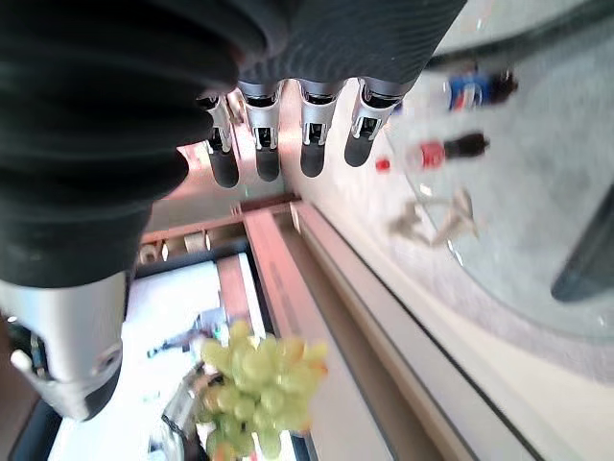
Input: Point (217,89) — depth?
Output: Somewhere near 2.4 in.
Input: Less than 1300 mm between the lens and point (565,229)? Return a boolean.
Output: true
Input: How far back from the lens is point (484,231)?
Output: 26.6 in, roughly.
